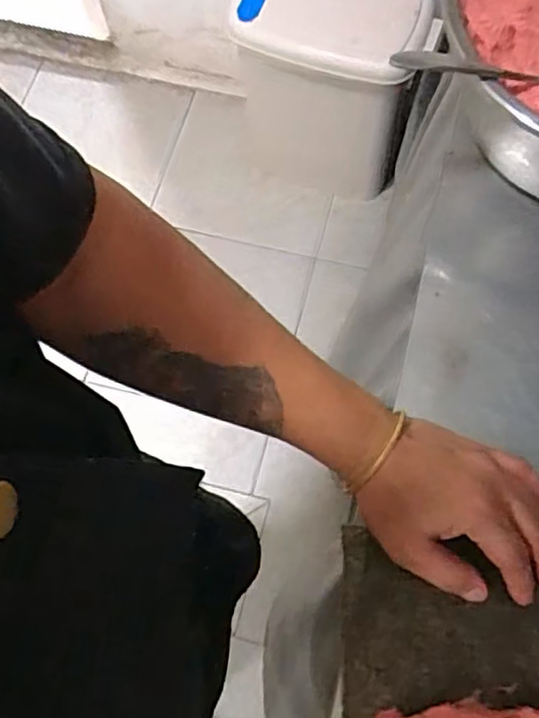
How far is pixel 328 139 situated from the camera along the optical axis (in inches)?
56.96

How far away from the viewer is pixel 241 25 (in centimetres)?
112.9

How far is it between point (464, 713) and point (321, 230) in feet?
3.890

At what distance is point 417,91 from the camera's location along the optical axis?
1170mm

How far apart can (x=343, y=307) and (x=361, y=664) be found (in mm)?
1083

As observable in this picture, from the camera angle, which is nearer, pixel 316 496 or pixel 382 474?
pixel 382 474

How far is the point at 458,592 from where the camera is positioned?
42.7 centimetres

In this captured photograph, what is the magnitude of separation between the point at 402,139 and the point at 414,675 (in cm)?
110.2

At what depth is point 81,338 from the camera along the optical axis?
0.364 meters

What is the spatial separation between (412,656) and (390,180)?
1181 mm

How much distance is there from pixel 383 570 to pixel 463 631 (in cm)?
6.6

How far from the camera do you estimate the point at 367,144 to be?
140.3cm

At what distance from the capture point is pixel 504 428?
485 millimetres

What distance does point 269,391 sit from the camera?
40.1cm

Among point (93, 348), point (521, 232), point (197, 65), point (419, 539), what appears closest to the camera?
point (93, 348)

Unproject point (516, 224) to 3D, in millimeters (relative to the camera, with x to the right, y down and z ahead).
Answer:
(211, -115, 555)

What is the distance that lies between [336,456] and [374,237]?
106.1cm

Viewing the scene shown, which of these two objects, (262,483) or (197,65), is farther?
(197,65)

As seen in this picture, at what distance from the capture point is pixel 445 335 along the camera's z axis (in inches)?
20.26

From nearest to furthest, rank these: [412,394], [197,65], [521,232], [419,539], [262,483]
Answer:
[419,539] < [412,394] < [521,232] < [262,483] < [197,65]

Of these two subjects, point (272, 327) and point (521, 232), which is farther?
point (521, 232)

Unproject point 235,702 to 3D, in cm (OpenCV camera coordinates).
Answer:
(-5.7, 58.6, 114.0)

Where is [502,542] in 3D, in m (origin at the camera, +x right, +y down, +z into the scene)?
(0.146, 0.115, 0.408)
